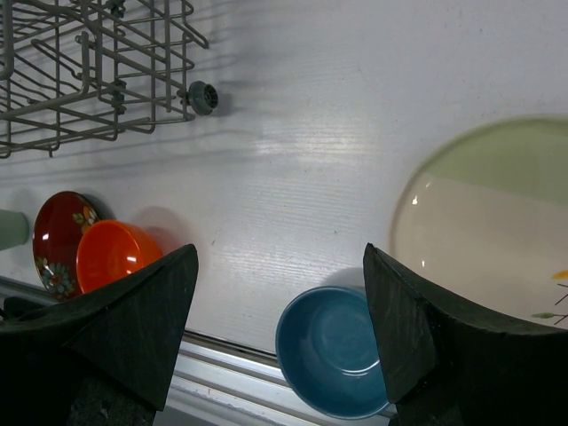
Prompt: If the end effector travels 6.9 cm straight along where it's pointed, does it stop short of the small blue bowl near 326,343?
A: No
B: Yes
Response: A: No

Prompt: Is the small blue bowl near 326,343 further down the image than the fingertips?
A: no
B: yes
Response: B: yes

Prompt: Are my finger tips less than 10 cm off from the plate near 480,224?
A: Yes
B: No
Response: B: No

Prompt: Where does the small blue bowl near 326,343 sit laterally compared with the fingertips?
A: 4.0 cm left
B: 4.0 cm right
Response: B: 4.0 cm right

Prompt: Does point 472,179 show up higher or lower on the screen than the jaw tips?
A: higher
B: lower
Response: A: higher

